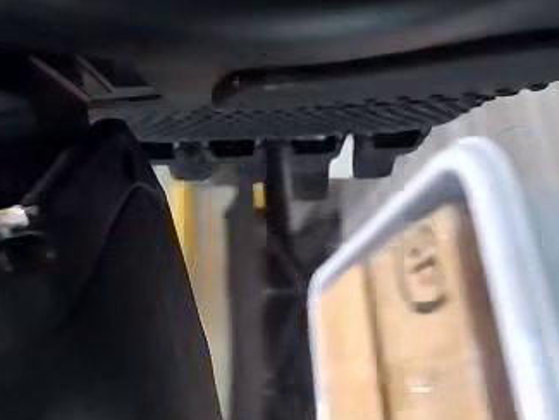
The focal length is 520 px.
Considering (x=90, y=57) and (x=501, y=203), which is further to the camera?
(x=501, y=203)

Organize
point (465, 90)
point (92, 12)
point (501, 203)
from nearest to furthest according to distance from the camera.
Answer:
point (92, 12)
point (465, 90)
point (501, 203)

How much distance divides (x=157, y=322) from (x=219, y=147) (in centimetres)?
5.8

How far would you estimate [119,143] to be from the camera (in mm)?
68

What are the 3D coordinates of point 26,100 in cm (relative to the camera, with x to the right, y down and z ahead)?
(-2.8, -1.2, 5.5)

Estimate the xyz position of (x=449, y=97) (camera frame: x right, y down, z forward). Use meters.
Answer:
(0.023, -0.016, 0.075)

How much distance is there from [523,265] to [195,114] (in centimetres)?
31.5

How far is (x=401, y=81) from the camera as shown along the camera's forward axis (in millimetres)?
67

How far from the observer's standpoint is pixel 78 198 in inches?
2.26

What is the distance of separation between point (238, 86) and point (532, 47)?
3.3cm

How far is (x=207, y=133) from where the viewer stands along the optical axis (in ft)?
0.302

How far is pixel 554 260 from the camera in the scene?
36.5cm

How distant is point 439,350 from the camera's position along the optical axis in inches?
15.53

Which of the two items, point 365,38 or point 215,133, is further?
point 215,133

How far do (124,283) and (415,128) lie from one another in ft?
0.200

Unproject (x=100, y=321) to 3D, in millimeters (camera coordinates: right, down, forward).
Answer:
(-21, 13, 58)

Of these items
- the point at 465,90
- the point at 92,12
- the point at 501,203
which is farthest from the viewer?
the point at 501,203

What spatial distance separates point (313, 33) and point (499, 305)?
12.68 inches

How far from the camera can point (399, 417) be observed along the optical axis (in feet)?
1.402

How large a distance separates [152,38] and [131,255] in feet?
0.090

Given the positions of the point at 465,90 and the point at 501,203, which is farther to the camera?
the point at 501,203

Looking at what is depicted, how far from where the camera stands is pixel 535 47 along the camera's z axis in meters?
0.059

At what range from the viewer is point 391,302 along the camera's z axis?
18.17 inches
